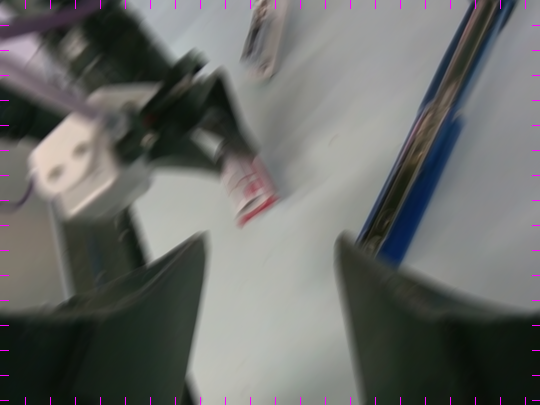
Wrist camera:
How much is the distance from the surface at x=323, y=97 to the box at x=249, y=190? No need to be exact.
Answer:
About 12 centimetres
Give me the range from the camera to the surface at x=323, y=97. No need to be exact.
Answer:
About 31 centimetres
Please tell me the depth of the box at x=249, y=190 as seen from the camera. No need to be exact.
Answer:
About 29 centimetres
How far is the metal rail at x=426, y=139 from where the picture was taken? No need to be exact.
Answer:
About 23 centimetres
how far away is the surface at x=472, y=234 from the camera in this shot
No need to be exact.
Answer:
About 23 centimetres
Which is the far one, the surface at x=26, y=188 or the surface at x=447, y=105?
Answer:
The surface at x=26, y=188
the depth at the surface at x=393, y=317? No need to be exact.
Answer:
About 8 centimetres
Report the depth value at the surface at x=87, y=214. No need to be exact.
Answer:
About 15 centimetres
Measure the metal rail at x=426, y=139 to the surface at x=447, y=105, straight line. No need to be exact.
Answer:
About 3 centimetres
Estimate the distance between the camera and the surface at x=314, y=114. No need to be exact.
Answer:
About 32 centimetres
